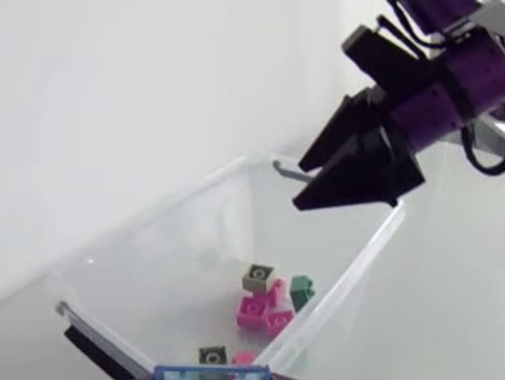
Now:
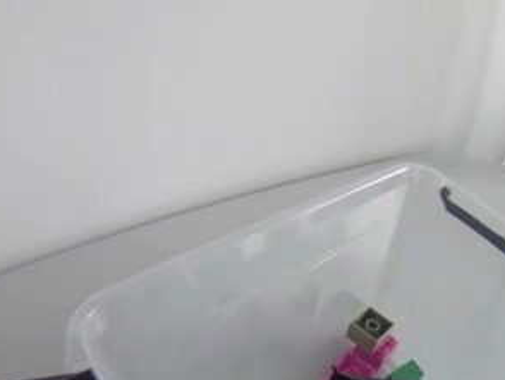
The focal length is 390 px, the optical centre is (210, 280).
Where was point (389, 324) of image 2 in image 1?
[270, 268]
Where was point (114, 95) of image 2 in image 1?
[38, 161]
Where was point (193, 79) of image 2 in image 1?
[93, 137]
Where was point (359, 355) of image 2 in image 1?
[256, 296]
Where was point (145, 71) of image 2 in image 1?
[57, 138]
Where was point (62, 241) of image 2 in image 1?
[20, 283]
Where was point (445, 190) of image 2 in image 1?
[276, 162]
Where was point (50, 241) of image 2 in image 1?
[11, 285]
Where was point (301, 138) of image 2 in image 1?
[187, 162]
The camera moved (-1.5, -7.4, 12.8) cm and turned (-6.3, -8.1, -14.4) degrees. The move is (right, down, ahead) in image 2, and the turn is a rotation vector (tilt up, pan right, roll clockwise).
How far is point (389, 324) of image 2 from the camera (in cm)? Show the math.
Match in image 1: (270, 268)
Lens distortion: too large to triangulate
Estimated depth ≈ 32.5 cm
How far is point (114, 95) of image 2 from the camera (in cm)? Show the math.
Match in image 1: (38, 161)
Lens distortion: too large to triangulate
Estimated depth ≈ 38.2 cm
